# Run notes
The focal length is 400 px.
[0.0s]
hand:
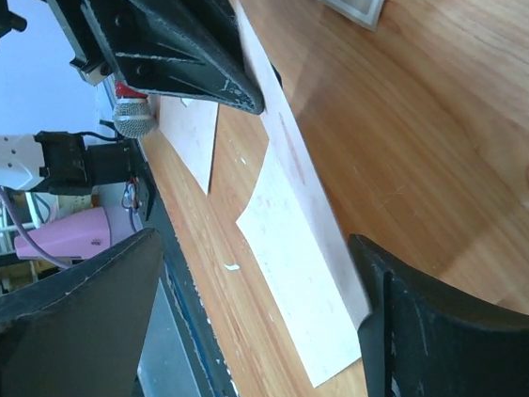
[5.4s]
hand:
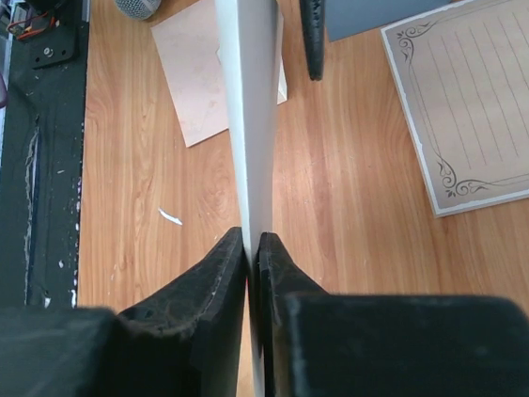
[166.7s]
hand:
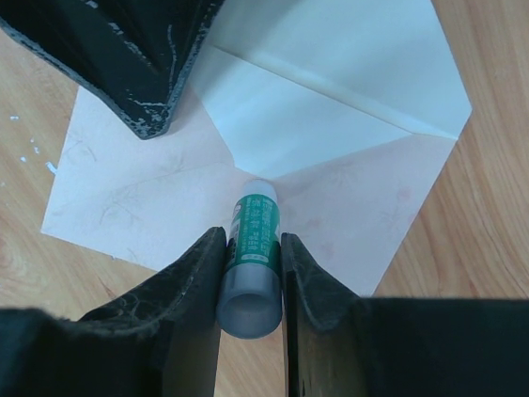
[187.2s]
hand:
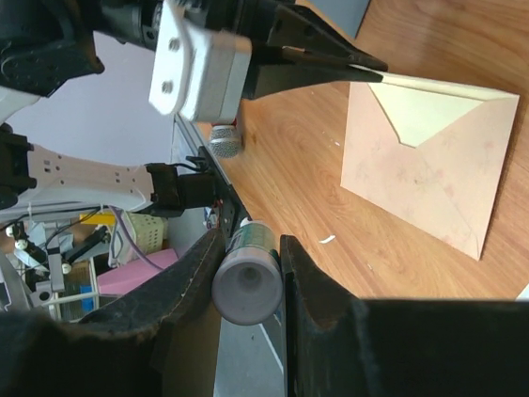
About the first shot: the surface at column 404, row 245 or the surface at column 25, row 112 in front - The surface at column 404, row 245.
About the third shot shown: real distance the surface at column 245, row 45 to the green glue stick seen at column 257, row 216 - 7.2 centimeters.
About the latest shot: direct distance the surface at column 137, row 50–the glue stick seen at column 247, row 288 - 84.1 centimeters.
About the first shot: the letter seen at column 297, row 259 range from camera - 27.2 centimeters.
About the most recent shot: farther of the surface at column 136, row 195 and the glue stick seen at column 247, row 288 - The surface at column 136, row 195.
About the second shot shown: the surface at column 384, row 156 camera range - 35.4 centimeters.
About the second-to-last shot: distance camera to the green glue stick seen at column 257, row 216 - 14.9 centimeters.
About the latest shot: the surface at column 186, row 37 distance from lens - 18.9 centimeters.
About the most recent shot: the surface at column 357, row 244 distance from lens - 39.8 centimeters.
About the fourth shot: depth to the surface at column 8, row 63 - 25.7 centimeters.
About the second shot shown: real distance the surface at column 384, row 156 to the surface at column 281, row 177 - 9.5 centimeters.
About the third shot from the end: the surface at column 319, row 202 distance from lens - 36.4 centimeters.
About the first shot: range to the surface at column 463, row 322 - 6.2 centimeters.
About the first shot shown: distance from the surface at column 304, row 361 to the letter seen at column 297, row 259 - 7.6 centimeters.
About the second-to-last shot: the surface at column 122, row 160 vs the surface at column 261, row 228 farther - The surface at column 122, row 160.
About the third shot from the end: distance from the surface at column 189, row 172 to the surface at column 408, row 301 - 38.9 centimeters.
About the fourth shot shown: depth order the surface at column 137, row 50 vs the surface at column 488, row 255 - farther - The surface at column 137, row 50.
